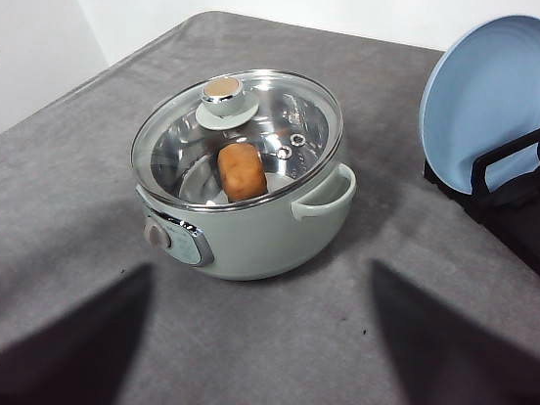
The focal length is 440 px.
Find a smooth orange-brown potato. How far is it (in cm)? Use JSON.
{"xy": [244, 180], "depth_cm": 50.1}
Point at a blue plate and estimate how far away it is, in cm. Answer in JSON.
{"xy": [496, 87], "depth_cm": 50.2}
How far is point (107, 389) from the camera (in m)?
0.099
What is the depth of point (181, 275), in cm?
53.0
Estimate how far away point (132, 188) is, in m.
0.667
